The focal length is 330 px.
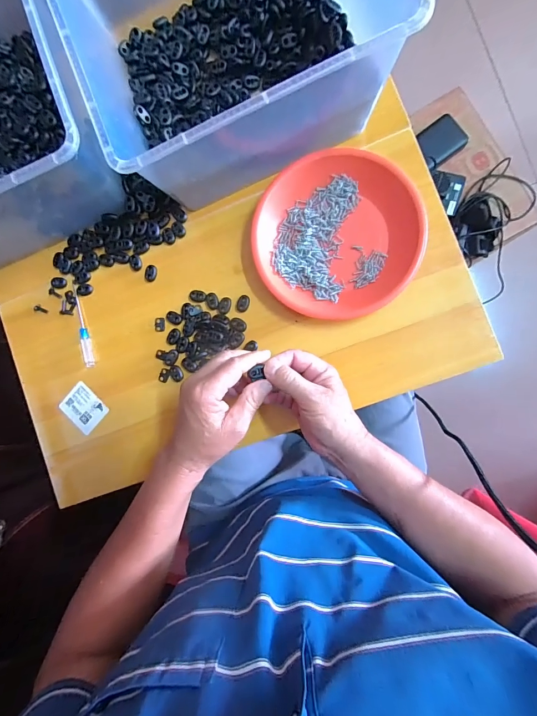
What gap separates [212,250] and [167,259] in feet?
0.202

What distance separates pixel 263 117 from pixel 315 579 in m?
0.429

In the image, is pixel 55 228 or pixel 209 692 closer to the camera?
pixel 209 692

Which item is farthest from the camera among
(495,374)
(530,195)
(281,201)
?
(495,374)

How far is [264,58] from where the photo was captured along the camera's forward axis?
41.1 centimetres

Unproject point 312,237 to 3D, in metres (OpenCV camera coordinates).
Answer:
(0.053, -0.147, 0.403)

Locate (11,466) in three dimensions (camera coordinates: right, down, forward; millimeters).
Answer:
(-394, 167, 504)

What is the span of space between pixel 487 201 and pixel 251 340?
526 mm

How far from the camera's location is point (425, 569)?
290 millimetres

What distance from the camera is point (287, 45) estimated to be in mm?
402

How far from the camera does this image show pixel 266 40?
404mm

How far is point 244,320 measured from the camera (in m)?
0.419

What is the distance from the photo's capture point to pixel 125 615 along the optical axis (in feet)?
1.045

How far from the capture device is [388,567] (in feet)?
0.941

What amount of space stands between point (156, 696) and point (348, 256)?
42.3 cm

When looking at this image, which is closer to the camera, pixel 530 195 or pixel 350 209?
pixel 350 209

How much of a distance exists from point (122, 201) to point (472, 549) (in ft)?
1.816

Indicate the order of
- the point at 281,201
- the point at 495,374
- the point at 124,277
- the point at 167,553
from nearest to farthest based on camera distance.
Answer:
the point at 167,553 < the point at 281,201 < the point at 124,277 < the point at 495,374

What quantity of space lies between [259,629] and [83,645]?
7.50 inches

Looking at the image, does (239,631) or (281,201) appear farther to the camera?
(281,201)

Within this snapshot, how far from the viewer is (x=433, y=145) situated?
645 mm

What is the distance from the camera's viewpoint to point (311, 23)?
38.8 centimetres

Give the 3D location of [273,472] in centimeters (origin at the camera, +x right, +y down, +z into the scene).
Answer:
(0.7, 17.0, 48.7)
